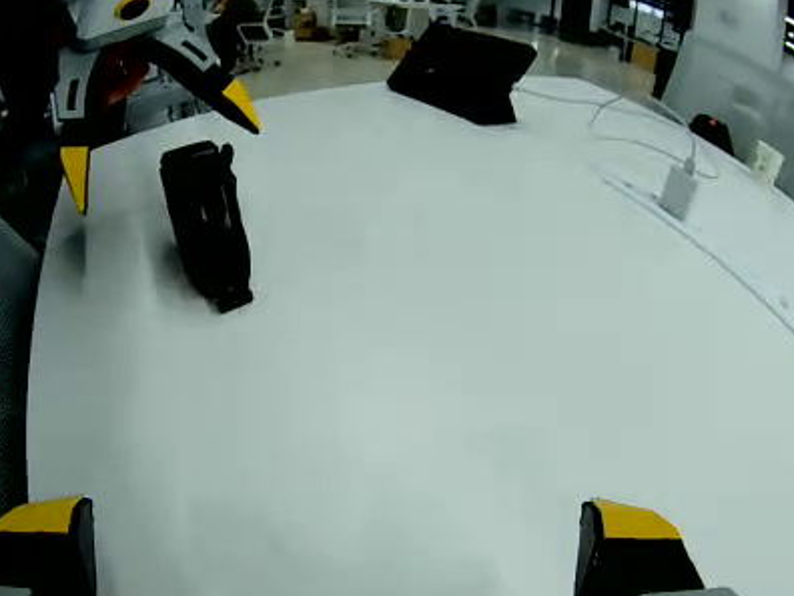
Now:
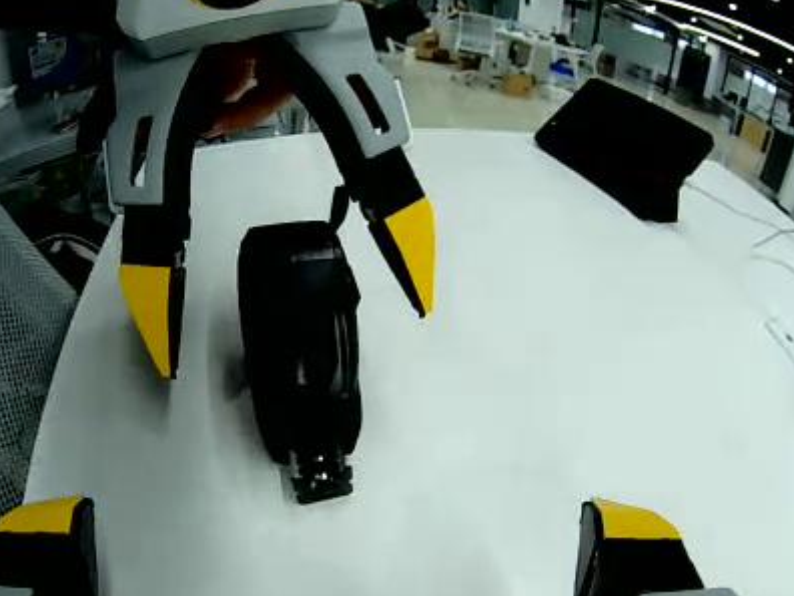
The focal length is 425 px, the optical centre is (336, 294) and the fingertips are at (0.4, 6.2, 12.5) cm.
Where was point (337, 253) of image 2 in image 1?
[217, 150]
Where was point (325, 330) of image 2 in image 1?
[217, 194]
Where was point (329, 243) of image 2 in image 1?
[212, 146]
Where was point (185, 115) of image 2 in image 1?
[94, 79]
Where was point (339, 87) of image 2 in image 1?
[180, 48]
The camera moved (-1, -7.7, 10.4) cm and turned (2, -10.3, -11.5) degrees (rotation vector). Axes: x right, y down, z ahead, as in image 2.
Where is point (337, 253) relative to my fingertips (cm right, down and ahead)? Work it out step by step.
In image 1: (217, 150)
Lens distortion: too large to triangulate
Depth by eye ≈ 16.1 cm
Right of the camera = (x - centre x) × depth / focal length = (337 - 336) × 16.1 / 425 = 0.0 cm
Down from the camera = (y - centre y) × depth / focal length = (253 - 294) × 16.1 / 425 = -1.6 cm
From the fingertips = (right, down, depth) - fingertips = (0.0, -1.6, 16.1) - (0.4, 6.2, 12.5) = (-0.4, -7.8, 3.6) cm
Between the fingers? no
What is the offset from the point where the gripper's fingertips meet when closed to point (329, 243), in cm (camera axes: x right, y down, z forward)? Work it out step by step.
In image 1: (212, 146)
Lens distortion: too large to triangulate
Depth by eye ≈ 16.6 cm
Right of the camera = (x - centre x) × depth / focal length = (329 - 336) × 16.6 / 425 = -0.3 cm
Down from the camera = (y - centre y) × depth / focal length = (243 - 294) × 16.6 / 425 = -2.0 cm
From the fingertips = (right, down, depth) - fingertips = (-0.3, -2.0, 16.6) - (0.4, 6.2, 12.5) = (-0.7, -8.2, 4.1) cm
Between the fingers? no
